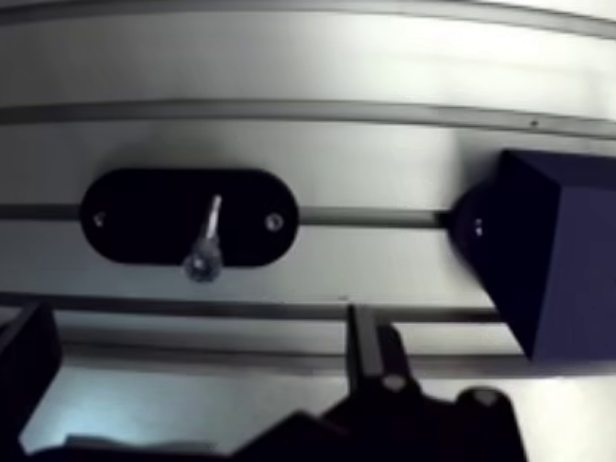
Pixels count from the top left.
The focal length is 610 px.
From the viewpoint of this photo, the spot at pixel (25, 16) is 25.8 centimetres away.
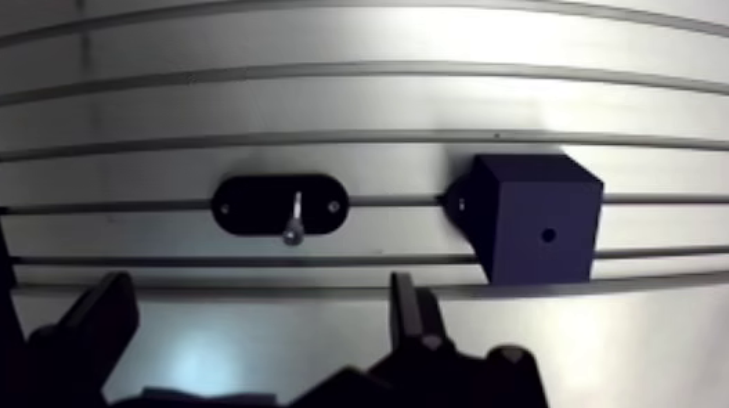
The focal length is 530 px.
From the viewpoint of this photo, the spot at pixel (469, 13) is 35.5 centimetres away.
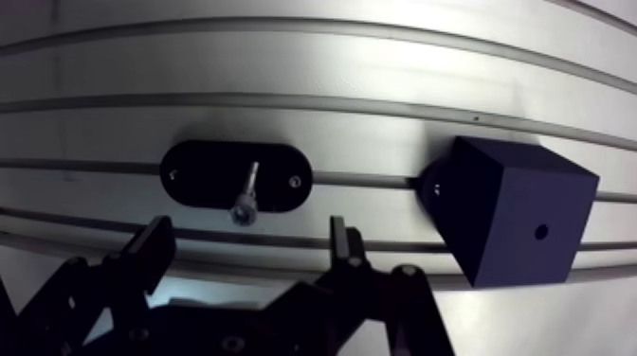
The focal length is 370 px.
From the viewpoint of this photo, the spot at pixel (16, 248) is 25.6 centimetres away.
